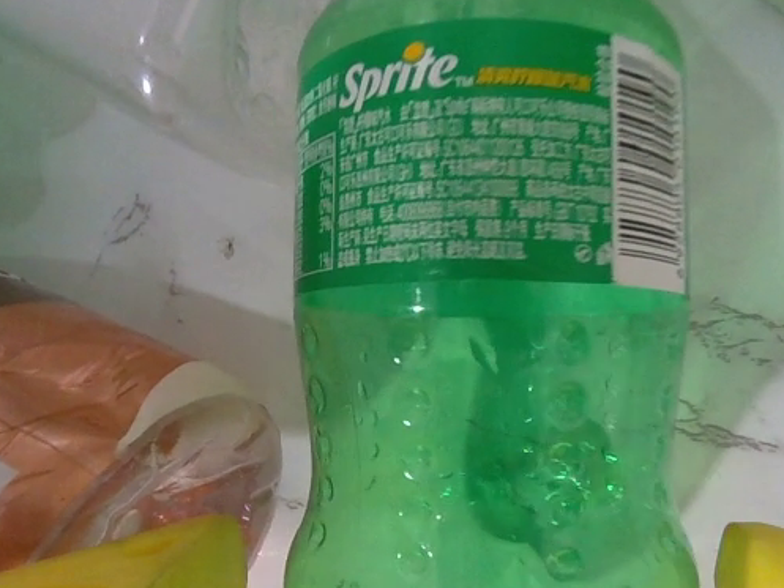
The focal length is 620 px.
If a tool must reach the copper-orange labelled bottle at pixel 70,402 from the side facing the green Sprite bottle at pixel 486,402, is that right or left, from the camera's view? Right.
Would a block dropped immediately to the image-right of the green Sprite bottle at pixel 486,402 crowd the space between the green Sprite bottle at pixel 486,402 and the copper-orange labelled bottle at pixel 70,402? No.
